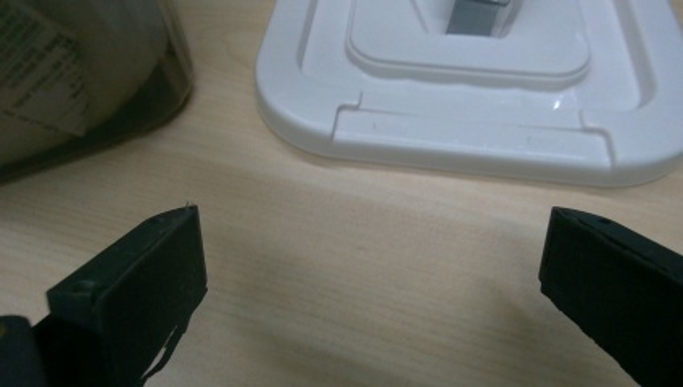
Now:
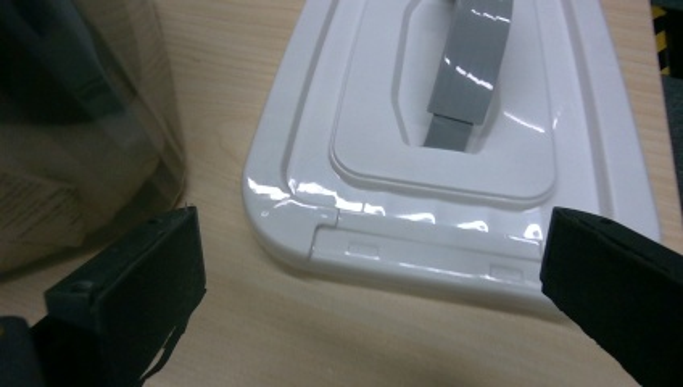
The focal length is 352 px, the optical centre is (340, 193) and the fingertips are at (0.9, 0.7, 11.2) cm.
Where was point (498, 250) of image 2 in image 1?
[535, 124]
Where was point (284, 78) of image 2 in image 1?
out of view
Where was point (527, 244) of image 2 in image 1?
[565, 117]
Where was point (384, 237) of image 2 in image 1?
[410, 120]
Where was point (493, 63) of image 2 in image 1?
out of view
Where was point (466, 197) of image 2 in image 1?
[494, 78]
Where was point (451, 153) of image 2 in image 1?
[476, 39]
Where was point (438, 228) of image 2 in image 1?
[468, 108]
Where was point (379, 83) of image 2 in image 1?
out of view
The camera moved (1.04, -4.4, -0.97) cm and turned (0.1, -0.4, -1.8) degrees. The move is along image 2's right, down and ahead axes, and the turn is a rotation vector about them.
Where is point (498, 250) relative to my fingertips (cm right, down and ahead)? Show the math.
Same point in image 1: (535, 124)
Lens distortion: small
With the camera's turn undone = (535, 124) rotated by (-0.1, 0.4, 1.8) degrees = (540, 131)
Parallax in y = 131 - 250 = -119 px
Pixels from centre = 131 - 193 = -62 px
Depth = (focal length * move down - pixels from centre * move ahead) / parallax = (352 * (-4.4) - (-62) * (-0.97)) / (-119) = (-1548.8 - 60.14) / (-119) = -1608.94 / (-119) = 13.5 cm
Right of the camera = (x - centre x) * depth / focal length = (498 - 340) * 13.5 / 352 = 6.1 cm
Down from the camera = (y - centre y) * depth / focal length = (250 - 193) * 13.5 / 352 = 2.2 cm
From the fingertips = (right, down, depth) - fingertips = (6.1, 2.2, 13.5) - (0.9, 0.7, 11.2) = (5.2, 1.5, 2.3) cm
Between the fingers? no
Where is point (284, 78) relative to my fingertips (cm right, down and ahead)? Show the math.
Same point in image 1: out of view, so can't triangulate
Depth: about 18.1 cm
Right of the camera = (x - centre x) * depth / focal length = (284 - 340) * 18.1 / 352 = -2.9 cm
Down from the camera = (y - centre y) * depth / focal length = (78 - 193) * 18.1 / 352 = -5.9 cm
From the fingertips = (right, down, depth) - fingertips = (-2.9, -5.9, 18.1) - (0.9, 0.7, 11.2) = (-3.8, -6.6, 6.9) cm
Between the fingers? no
